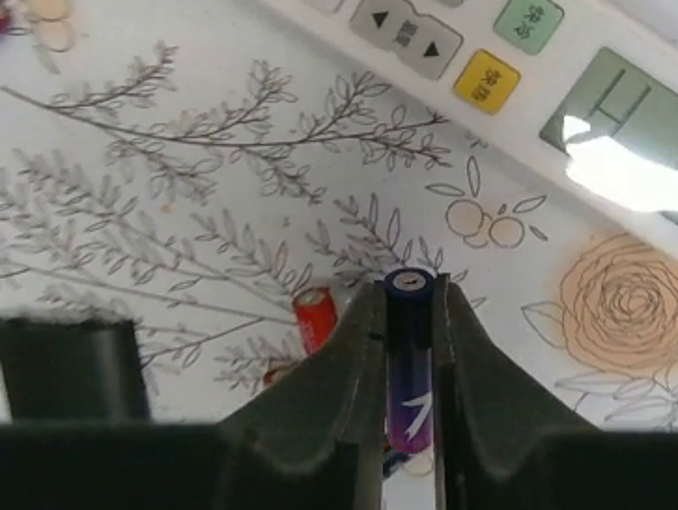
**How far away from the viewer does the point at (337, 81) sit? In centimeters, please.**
16.2 centimetres

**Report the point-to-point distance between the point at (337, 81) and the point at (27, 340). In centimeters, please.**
10.9 centimetres

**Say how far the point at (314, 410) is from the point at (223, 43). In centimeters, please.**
10.2 centimetres

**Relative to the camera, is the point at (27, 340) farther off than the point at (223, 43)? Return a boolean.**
true

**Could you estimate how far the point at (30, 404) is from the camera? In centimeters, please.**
21.0 centimetres

